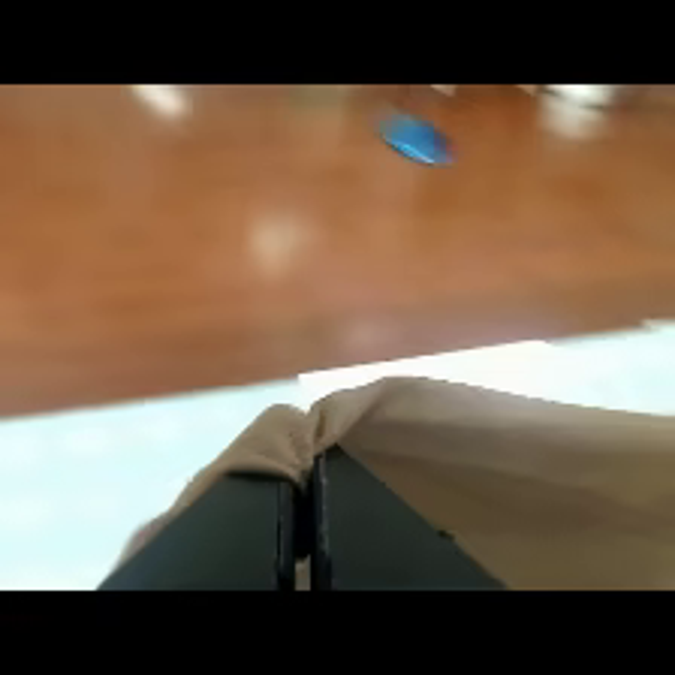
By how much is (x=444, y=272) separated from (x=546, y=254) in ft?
0.61

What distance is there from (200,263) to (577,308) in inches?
21.78

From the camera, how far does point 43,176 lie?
3.605 feet

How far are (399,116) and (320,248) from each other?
1.391 ft

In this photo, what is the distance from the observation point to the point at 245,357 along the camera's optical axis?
920mm

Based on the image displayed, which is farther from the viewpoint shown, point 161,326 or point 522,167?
point 522,167

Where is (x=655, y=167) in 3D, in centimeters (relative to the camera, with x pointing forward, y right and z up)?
(136.4, 64.2, 34.4)

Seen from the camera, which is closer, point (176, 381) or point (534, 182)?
point (176, 381)

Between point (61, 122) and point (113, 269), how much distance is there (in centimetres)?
36.4

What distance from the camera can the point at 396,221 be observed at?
1148 mm

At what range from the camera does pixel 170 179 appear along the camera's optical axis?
3.735ft

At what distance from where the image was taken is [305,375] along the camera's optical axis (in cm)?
91.2

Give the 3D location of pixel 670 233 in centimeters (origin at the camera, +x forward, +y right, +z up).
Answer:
(122.8, 60.3, 19.7)

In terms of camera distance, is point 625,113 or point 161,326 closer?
point 161,326

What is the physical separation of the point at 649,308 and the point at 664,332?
0.163 ft

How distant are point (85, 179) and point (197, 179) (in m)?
0.17

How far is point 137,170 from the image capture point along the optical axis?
1.14 metres

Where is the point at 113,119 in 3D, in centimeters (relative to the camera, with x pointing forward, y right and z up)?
(122.1, -34.0, 38.9)

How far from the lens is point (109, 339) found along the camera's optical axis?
2.982ft

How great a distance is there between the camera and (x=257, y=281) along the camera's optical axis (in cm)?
101.5

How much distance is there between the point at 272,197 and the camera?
1146mm
